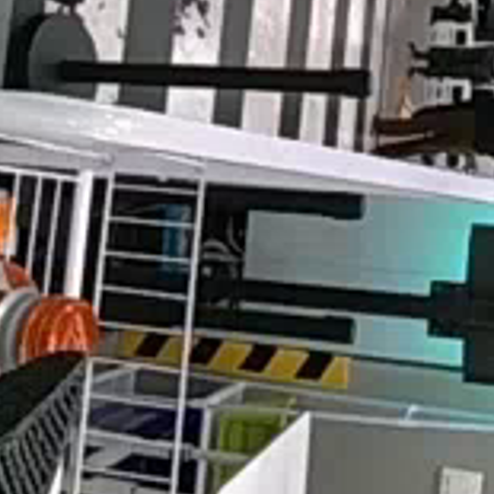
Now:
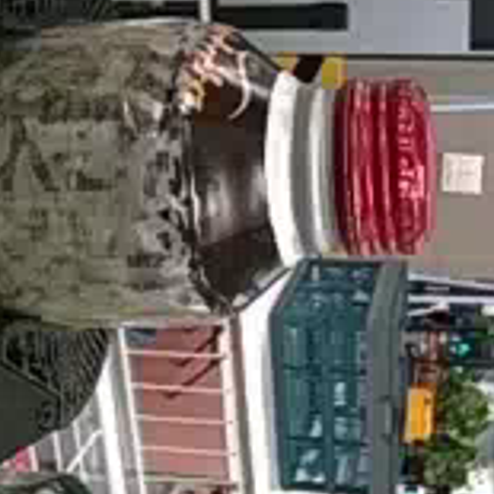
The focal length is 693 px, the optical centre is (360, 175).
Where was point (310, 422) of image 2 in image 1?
out of view
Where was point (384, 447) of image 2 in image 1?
out of view
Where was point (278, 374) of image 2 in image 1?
out of view
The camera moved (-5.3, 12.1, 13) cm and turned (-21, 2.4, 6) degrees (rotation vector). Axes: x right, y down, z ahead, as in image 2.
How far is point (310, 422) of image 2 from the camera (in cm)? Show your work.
Match in image 1: out of view, so can't triangulate
Depth by eye ≈ 145.9 cm
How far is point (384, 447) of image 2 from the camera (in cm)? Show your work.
Match in image 1: out of view, so can't triangulate
Depth by eye ≈ 137.7 cm
